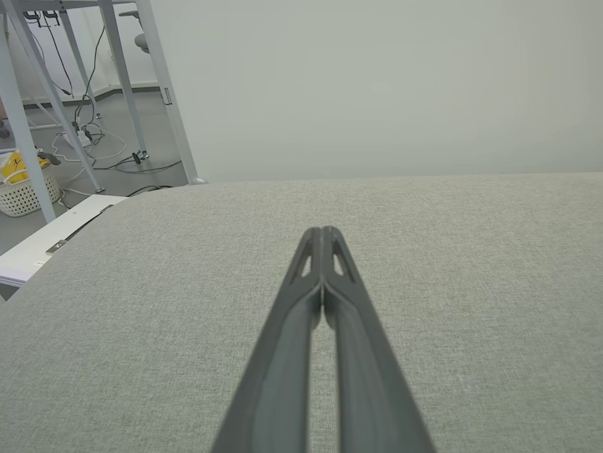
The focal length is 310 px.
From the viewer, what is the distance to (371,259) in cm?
30.2

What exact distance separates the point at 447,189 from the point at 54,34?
3073mm

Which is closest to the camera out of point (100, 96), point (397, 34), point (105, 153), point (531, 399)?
point (531, 399)

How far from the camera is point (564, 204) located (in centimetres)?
35.7

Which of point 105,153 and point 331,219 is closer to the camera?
point 331,219

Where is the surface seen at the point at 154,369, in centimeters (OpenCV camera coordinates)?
(-11.1, 10.8, 23.6)

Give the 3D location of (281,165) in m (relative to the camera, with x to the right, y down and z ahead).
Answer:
(-0.046, -0.145, 0.719)

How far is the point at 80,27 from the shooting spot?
238.1cm

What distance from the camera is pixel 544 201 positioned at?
0.365 meters

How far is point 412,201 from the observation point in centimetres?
38.4

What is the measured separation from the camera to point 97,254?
1.198 ft

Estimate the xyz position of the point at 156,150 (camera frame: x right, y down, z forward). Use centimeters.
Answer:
(-79.7, -42.6, 169.3)

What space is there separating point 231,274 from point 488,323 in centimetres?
22.9

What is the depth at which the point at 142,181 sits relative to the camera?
4.620ft

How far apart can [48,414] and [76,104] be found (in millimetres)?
2930

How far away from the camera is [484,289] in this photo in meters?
0.261

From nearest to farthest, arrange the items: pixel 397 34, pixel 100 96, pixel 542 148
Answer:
pixel 397 34
pixel 542 148
pixel 100 96

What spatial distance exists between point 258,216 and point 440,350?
24.7 centimetres

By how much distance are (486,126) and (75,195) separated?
5.008 feet

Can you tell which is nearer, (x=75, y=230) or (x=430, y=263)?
(x=430, y=263)

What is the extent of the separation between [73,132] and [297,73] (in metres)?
1.100

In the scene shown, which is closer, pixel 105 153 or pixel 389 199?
pixel 389 199

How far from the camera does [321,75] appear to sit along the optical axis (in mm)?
584
